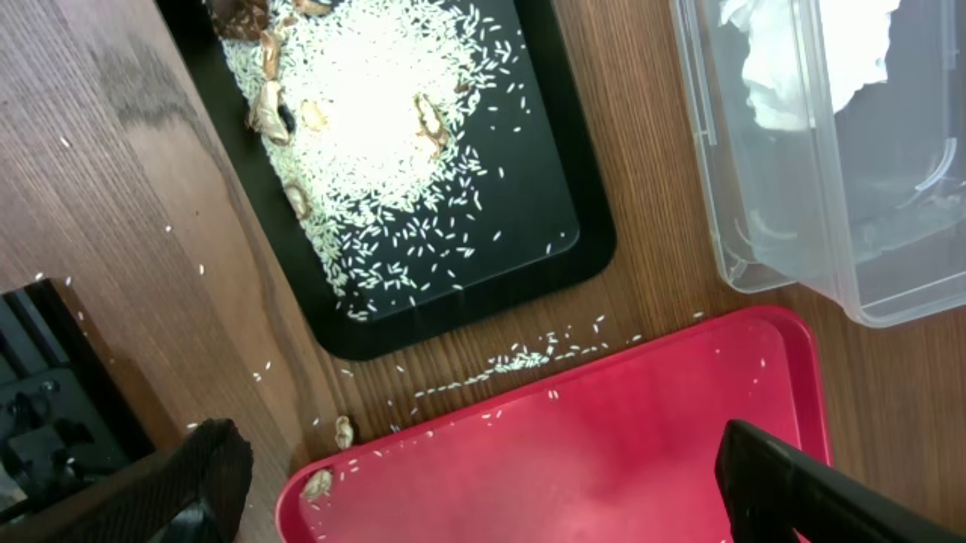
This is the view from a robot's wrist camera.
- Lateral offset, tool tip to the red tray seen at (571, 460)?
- Right by 0.067 meters
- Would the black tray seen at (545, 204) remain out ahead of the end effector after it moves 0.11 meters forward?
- Yes
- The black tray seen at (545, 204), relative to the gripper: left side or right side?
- Right
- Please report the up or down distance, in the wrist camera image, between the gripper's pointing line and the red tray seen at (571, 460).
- Down by 0.220 meters
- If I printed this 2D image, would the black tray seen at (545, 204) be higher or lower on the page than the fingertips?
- Higher
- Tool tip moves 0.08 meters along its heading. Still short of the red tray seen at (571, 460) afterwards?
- Yes
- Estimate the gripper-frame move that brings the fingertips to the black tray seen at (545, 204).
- Right by 0.040 meters; down by 0.028 meters; forward by 0.235 meters
